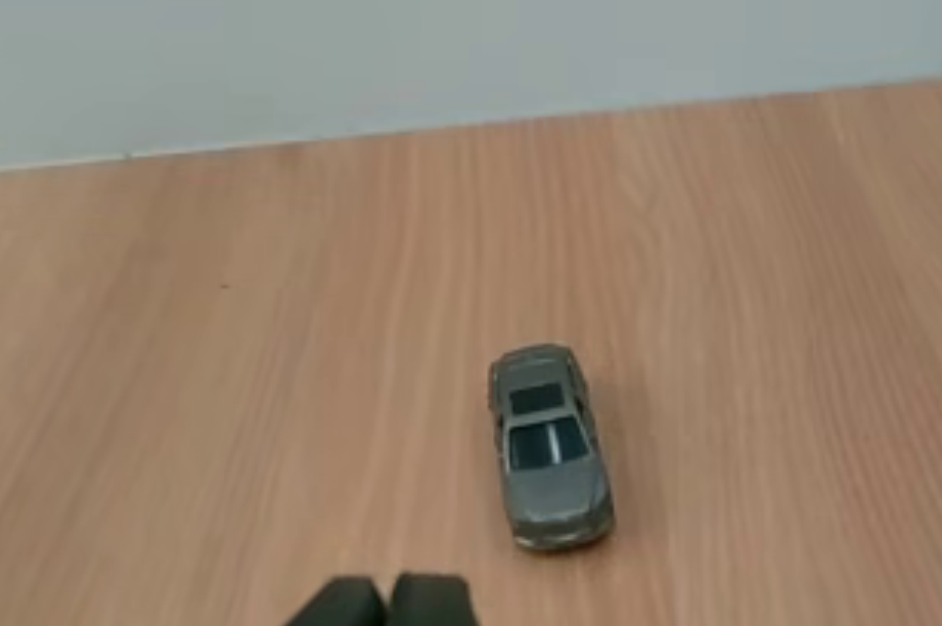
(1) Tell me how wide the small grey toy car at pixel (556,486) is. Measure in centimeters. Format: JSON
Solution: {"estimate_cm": 2.4}
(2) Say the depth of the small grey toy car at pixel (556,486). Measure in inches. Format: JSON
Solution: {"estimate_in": 11.3}
